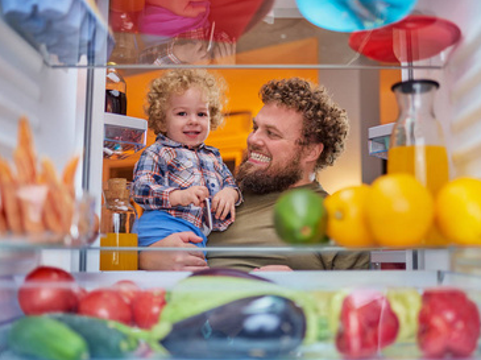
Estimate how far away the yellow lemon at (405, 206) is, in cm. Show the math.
Endpoints: (401, 173), (401, 247)
Actual size ≈ 10.6 cm
Size in pixels = 247 - 173 = 74 px
Focal length ≈ 540 px
Depth = focal length × actual size / size in pixels = 540 × 10.6 / 74 = 77.4 cm
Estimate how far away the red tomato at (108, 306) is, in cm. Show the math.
Endpoints: (79, 303), (132, 314)
Actual size ≈ 8.1 cm
Size in pixels = √((132 - 79)² + (314 - 303)²) = 54 px
Depth = focal length × actual size / size in pixels = 540 × 8.1 / 54 = 81.0 cm
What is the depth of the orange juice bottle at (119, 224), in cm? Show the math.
Endpoints: (119, 178), (119, 270)
Actual size ≈ 26.9 cm
Size in pixels = 270 - 178 = 92 px
Depth = focal length × actual size / size in pixels = 540 × 26.9 / 92 = 157.9 cm
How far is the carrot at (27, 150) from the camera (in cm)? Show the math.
Endpoints: (19, 118), (31, 184)
Actual size ≈ 10.4 cm
Size in pixels = √((31 - 19)² + (184 - 118)²) = 67 px
Depth = focal length × actual size / size in pixels = 540 × 10.4 / 67 = 83.8 cm
